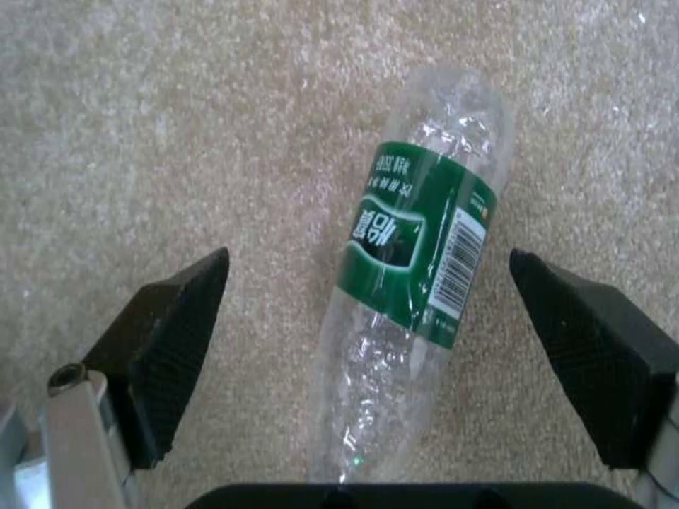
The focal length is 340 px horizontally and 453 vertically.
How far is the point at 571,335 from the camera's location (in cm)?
9.4

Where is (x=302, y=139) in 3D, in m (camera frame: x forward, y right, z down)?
(0.202, -0.022, -0.050)

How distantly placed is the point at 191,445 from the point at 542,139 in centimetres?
23.7

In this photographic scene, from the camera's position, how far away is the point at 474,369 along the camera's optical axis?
0.187m

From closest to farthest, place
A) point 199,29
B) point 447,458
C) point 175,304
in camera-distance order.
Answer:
1. point 175,304
2. point 447,458
3. point 199,29

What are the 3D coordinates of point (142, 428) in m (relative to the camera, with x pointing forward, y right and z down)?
(0.076, -0.044, 0.029)

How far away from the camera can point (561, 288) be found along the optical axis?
0.324ft

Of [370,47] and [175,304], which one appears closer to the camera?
[175,304]

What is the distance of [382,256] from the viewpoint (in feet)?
0.472

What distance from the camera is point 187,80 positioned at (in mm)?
220

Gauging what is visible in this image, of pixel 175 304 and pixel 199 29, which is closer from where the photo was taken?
pixel 175 304

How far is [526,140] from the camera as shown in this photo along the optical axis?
19.5 centimetres

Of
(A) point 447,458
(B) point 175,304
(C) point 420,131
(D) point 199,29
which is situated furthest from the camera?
(D) point 199,29

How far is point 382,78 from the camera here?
20.6 cm

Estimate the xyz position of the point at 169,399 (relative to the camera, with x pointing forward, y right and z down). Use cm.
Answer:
(8.6, -4.3, 2.8)

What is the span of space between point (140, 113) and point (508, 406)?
258 mm

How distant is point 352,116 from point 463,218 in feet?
0.296

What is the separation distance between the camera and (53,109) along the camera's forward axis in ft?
0.750

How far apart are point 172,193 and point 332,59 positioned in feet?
0.378

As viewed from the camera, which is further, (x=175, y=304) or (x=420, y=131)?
(x=420, y=131)

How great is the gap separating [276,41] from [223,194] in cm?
8.0

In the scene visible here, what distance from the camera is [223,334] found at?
195 mm
